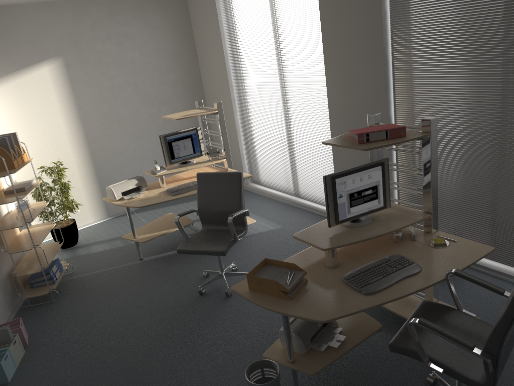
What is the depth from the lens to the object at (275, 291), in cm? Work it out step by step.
Opposite edges: (249, 289), (307, 281)
True span across the line of sight ≈ 37.6 cm
Apparent span = √((307 − 249)² + (289 − 281)²) = 59 px
Focal length ≈ 450 px
Depth = focal length × true span / apparent span = 450 × 37.6 / 59 = 286.8 cm
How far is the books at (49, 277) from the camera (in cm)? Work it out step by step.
Opposite edges: (30, 287), (63, 266)
True span across the line of sight ≈ 41.9 cm
Apparent span = √((63 − 30)² + (287 − 266)²) = 39 px
Depth = focal length × true span / apparent span = 450 × 41.9 / 39 = 483.5 cm
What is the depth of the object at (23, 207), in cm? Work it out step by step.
Opposite edges: (17, 199), (23, 214)
True span across the line of sight ≈ 15.7 cm
Apparent span = √((23 − 17)² + (214 − 199)²) = 16 px
Depth = focal length × true span / apparent span = 450 × 15.7 / 16 = 441.6 cm
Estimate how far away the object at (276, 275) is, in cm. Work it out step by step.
Opposite edges: (251, 270), (300, 280)
True span across the line of sight ≈ 31.7 cm
Apparent span = √((300 − 251)² + (280 − 270)²) = 50 px
Depth = focal length × true span / apparent span = 450 × 31.7 / 50 = 285.3 cm
